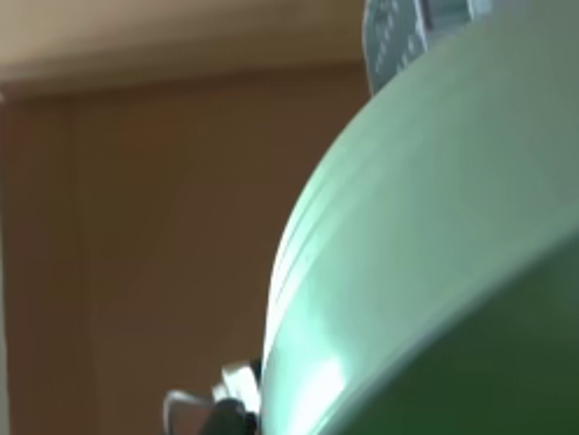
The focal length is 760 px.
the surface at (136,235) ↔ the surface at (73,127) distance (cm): 20.0
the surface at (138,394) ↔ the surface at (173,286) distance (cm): 16.5
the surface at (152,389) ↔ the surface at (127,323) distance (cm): 10.2
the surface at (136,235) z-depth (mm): 1145
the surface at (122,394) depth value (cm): 113.4
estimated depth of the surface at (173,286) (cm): 113.4
